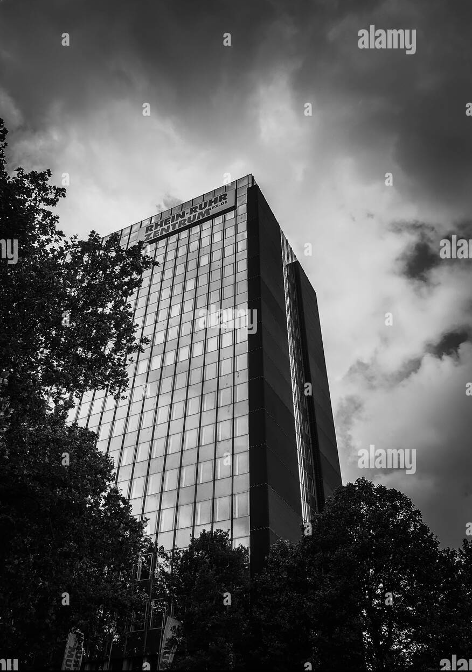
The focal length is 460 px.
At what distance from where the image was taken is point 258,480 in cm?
3840

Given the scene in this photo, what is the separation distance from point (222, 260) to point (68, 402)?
143 ft

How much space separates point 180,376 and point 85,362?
111ft

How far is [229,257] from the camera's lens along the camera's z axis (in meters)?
58.9

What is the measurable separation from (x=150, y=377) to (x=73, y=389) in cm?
3667

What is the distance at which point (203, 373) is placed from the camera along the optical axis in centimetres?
4882

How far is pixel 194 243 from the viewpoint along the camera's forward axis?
6499 cm

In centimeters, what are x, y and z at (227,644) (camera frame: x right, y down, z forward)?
(-43, 1506, 2211)

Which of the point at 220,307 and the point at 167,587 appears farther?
the point at 220,307

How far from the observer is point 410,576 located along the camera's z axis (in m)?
21.1

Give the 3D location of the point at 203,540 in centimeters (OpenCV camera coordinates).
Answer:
(-199, 1273, 2828)

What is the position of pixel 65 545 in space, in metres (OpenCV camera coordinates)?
(-6.28, 7.72, 16.67)

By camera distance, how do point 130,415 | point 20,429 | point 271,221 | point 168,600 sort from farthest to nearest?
1. point 271,221
2. point 130,415
3. point 168,600
4. point 20,429

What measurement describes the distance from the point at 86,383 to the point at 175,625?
1619 centimetres

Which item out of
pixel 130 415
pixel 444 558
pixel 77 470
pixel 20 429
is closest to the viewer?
pixel 20 429

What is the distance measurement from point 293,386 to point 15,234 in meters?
44.7

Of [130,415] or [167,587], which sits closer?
[167,587]

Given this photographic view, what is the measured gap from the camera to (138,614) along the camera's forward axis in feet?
70.2

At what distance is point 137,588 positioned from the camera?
2383 centimetres

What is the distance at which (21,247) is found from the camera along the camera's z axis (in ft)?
49.9

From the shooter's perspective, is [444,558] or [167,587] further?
[167,587]

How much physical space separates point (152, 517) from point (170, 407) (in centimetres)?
1154

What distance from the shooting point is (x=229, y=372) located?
47.2 metres
